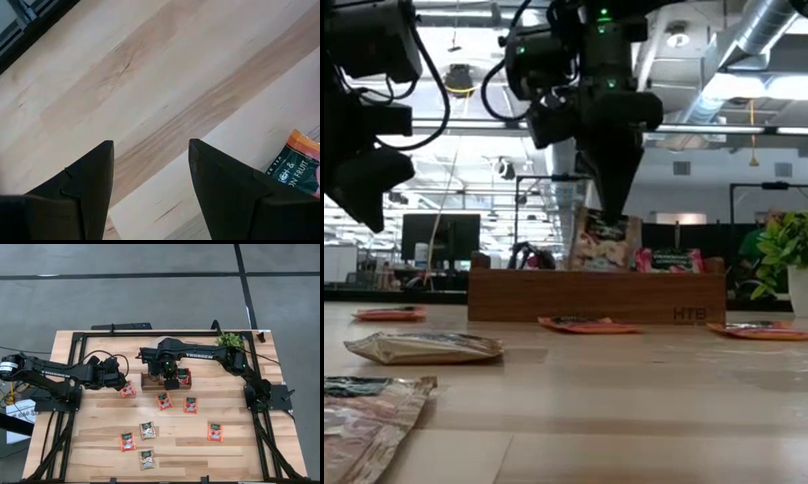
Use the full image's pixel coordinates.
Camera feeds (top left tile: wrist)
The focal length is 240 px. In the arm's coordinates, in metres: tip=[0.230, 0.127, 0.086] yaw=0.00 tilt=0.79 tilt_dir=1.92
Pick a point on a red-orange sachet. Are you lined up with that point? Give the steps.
Red-orange sachet: at (316, 174)
Spot straight below the gripper: (181, 174)
Gap right in the image ≈ 0.090 m
Gap up in the image ≈ -0.005 m
Image right, in the arm's axes = (cos(yaw), sin(yaw)) = (cos(0.00), sin(0.00)) = (1.000, 0.000)
Image up, in the arm's axes = (-sin(yaw), cos(yaw)) = (0.000, 1.000)
Move = gap right × image right + gap up × image up = 0.090 × (1.000, 0.000) + (-0.005) × (0.000, 1.000) = (0.090, -0.005) m
Goal = tip + move = (0.230, 0.127) + (0.090, -0.005) = (0.320, 0.122) m
Distance to move = √(0.090² + (-0.005)²) = 0.090 m
Lined up (within 0.02 m)? 0.090 ≥ 0.02, so no
